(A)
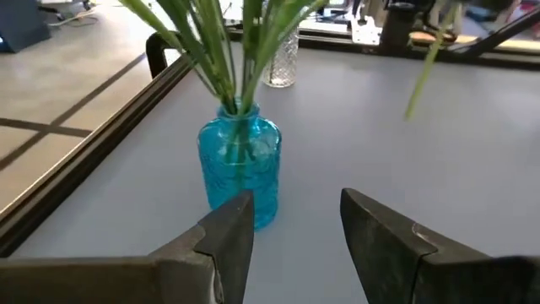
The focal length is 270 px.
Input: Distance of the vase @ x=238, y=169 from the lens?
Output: 186 mm
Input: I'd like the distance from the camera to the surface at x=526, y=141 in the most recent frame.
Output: 346 mm
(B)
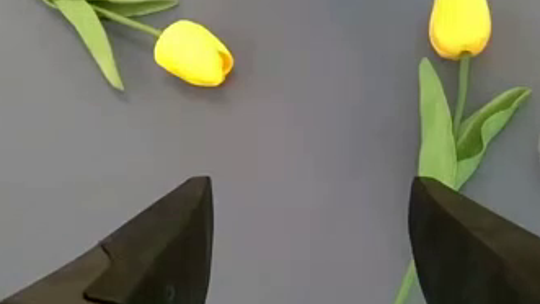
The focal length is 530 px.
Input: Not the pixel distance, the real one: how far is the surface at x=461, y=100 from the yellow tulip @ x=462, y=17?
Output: 46 mm
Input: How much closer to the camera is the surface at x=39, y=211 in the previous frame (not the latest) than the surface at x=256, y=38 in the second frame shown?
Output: 95 mm
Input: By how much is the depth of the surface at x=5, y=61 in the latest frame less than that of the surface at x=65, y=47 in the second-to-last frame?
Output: 2245 mm
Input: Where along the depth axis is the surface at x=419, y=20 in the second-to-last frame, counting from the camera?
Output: 514 mm
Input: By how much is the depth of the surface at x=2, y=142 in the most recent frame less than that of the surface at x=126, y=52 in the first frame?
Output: 2219 mm
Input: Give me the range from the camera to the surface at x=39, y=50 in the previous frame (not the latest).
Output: 2529 mm
